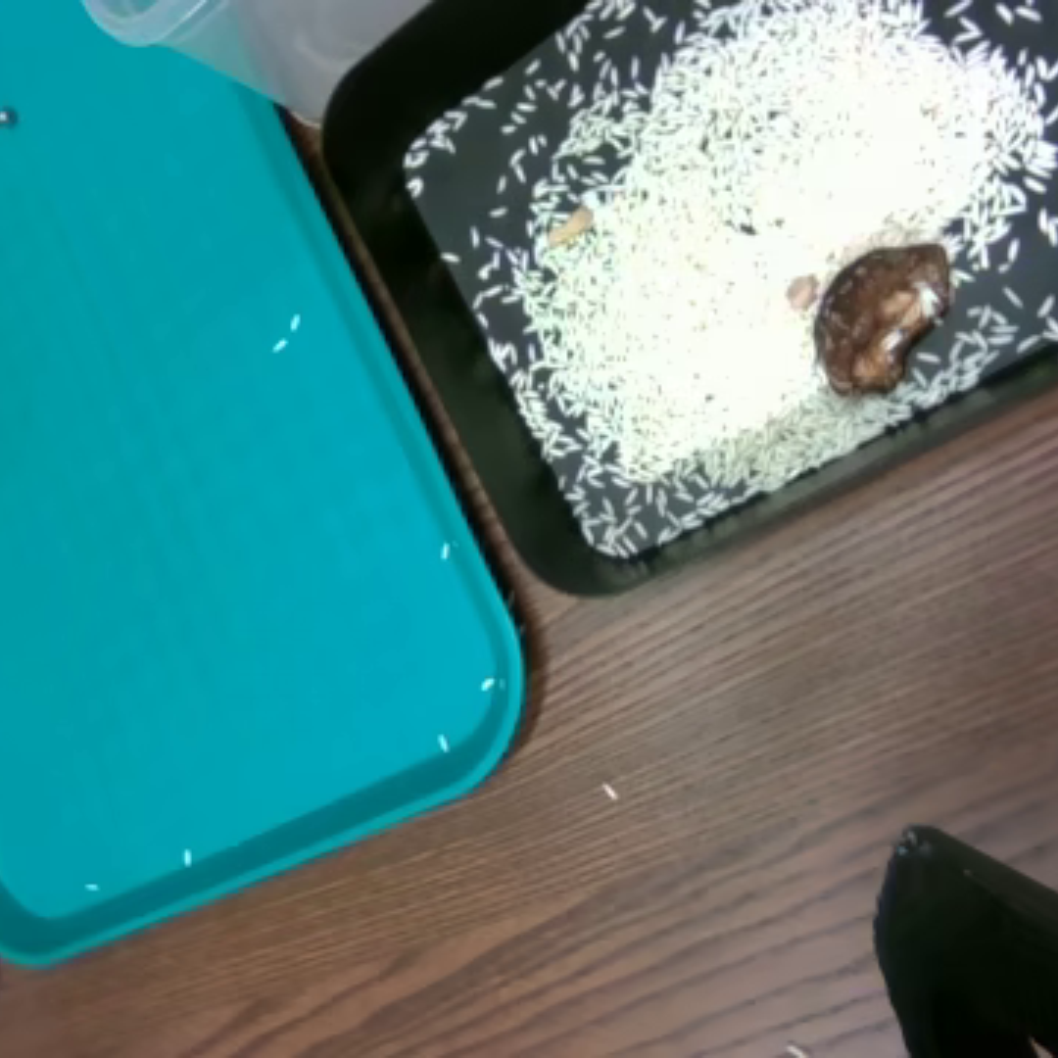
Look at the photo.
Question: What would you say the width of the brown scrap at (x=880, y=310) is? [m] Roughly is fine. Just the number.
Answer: 0.03

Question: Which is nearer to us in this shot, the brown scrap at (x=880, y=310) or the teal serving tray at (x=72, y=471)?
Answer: brown scrap

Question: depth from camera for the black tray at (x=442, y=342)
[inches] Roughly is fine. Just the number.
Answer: 13

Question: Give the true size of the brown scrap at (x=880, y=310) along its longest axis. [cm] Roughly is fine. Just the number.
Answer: 4

